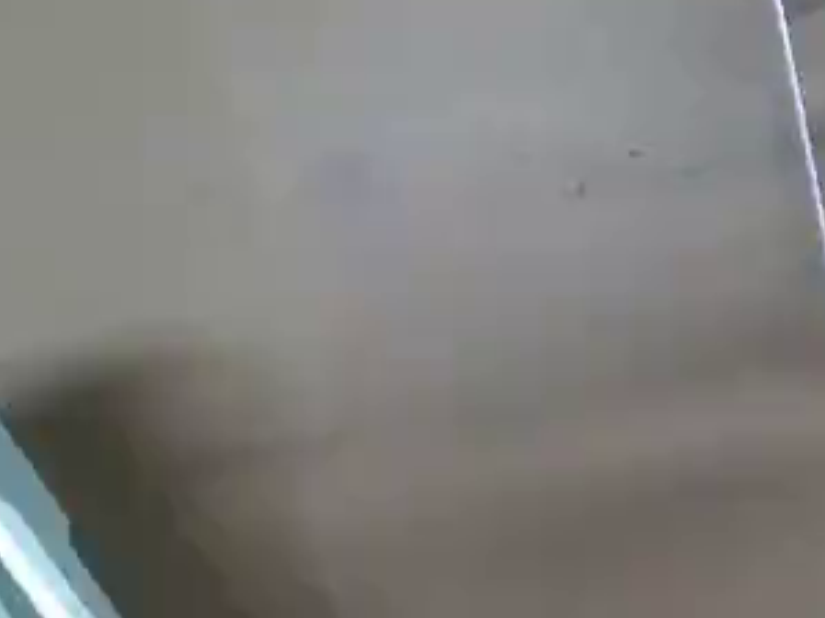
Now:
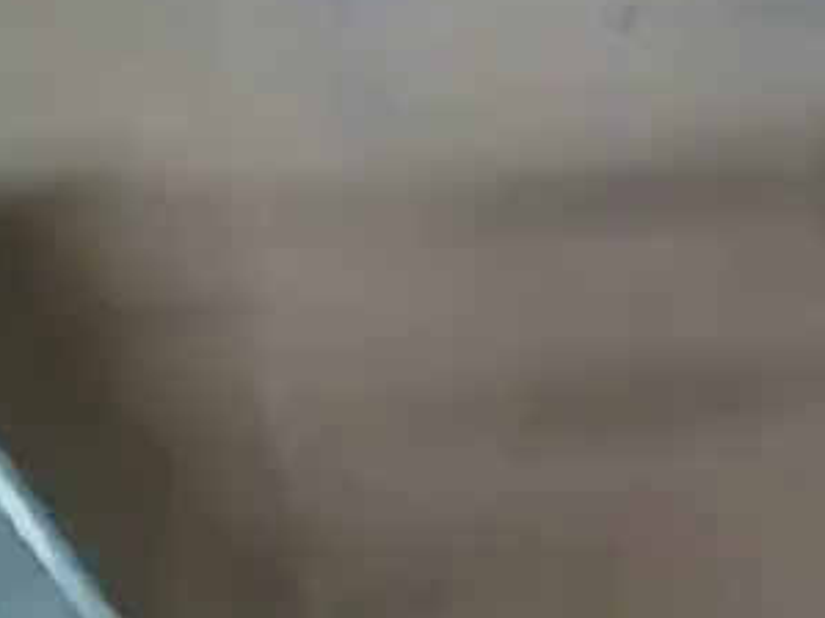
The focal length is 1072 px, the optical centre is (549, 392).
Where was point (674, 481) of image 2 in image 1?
[666, 565]
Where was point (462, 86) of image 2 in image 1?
[457, 257]
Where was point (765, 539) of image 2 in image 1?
[750, 608]
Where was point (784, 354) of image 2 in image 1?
[744, 446]
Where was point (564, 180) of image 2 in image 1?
[546, 323]
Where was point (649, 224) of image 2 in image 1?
[619, 351]
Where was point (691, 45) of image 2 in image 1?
[635, 207]
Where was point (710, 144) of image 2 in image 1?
[660, 282]
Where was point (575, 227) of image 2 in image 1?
[559, 360]
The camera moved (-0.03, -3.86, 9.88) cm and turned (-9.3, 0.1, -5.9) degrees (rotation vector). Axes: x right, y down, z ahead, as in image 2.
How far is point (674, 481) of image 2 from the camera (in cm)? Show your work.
Match in image 1: (666, 565)
Lens distortion: small
Without the rotation = (666, 565) rotated by (9.3, -0.1, 5.9) degrees = (653, 401)
Shift in y = 401 − 481 = -80 px
Pixels from centre = 401 − 392 = 9 px
Depth = (focal length × move down − pixels from centre × move ahead) ÷ shift = (1072 × (-3.86) − 9 × 9.88) ÷ (-80) = (-4137.92 − 88.92) ÷ (-80) = -4226.84 ÷ (-80) = 52.8 cm
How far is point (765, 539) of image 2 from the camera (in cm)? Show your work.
Match in image 1: (750, 608)
Lens distortion: small
Without the rotation = (750, 608) rotated by (9.3, -0.1, 5.9) degrees = (730, 450)
Shift in y = 450 − 539 = -89 px
Pixels from centre = 450 − 392 = 58 px
Depth = (focal length × move down − pixels from centre × move ahead) ÷ shift = (1072 × (-3.86) − 58 × 9.88) ÷ (-89) = (-4137.92 − 573.04) ÷ (-89) = -4710.96 ÷ (-89) = 52.9 cm
